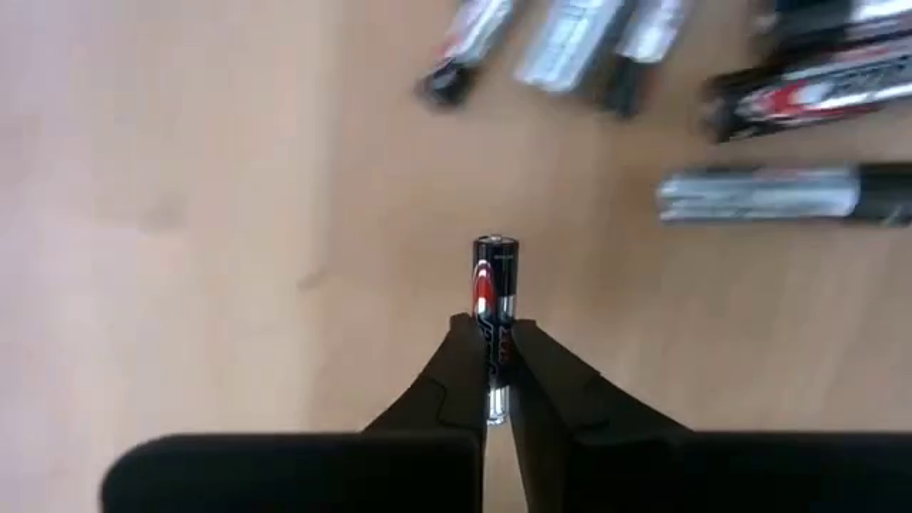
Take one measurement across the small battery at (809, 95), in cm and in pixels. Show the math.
Real span ≈ 1.3 cm
Opposite edges: (803, 60), (815, 123)
Span in the image = √((815 − 803)² + (123 − 60)²) = 64 px
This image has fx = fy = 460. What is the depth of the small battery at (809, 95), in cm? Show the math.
Depth = focal length × real span / span in the image = 460 × 1.3 / 64 = 9.3 cm
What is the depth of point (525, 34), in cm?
11.1
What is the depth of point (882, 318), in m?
0.109
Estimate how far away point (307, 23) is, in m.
0.122
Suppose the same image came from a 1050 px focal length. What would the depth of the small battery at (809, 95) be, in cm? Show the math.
Depth = focal length × real span / span in the image = 1050 × 1.3 / 64 = 21.3 cm
